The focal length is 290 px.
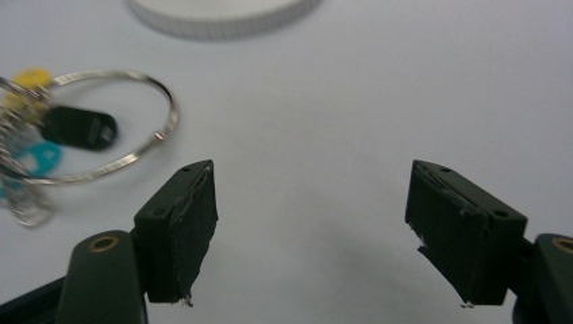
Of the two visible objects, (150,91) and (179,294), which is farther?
(150,91)

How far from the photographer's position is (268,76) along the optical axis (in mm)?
185

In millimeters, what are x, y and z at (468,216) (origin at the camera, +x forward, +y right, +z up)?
(70, 44, -13)

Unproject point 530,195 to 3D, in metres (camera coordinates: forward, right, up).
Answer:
(0.141, 0.119, -0.016)

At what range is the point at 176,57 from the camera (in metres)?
0.196

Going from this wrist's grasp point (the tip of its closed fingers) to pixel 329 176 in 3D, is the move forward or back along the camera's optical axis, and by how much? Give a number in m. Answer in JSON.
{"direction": "forward", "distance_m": 0.035}

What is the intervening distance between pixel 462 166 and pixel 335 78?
8.7cm

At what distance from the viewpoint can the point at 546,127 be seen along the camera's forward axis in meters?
0.162

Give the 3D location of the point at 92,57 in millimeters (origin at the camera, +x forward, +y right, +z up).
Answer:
(198, -131, 72)

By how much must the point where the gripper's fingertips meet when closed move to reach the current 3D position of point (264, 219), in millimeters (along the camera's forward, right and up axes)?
(24, -19, -18)

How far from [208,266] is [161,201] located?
2.56 inches

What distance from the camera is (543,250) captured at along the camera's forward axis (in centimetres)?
6.1

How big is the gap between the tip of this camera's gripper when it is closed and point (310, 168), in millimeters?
38

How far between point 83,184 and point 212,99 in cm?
8.2

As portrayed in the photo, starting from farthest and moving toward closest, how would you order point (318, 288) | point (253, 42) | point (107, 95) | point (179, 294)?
point (253, 42), point (107, 95), point (318, 288), point (179, 294)

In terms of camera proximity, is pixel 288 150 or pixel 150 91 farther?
pixel 150 91

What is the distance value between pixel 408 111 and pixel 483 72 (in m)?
0.063

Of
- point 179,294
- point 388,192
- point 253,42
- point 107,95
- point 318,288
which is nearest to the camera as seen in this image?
point 179,294

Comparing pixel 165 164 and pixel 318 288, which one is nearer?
pixel 318 288

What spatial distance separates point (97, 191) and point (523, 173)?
21.4cm

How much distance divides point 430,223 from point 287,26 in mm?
176

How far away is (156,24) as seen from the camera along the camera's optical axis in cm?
21.0

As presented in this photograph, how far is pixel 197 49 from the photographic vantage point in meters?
0.200

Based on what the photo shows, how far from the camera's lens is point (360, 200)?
0.141 metres

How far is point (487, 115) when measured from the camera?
0.167 metres

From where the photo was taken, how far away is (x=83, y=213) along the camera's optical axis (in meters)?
0.139

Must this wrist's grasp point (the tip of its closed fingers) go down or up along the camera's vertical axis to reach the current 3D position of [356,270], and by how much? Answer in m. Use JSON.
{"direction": "down", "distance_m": 0.038}
